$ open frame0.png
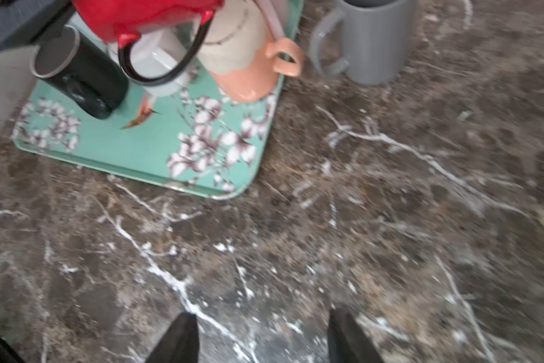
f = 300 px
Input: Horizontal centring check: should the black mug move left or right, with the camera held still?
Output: right
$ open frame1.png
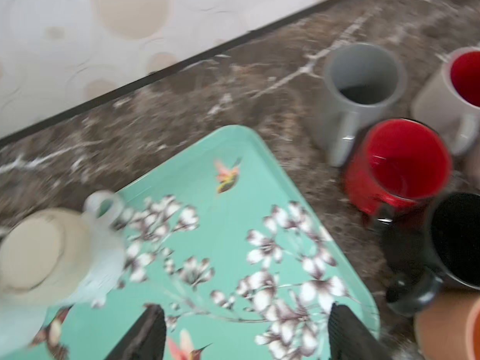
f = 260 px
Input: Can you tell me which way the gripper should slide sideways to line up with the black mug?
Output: right
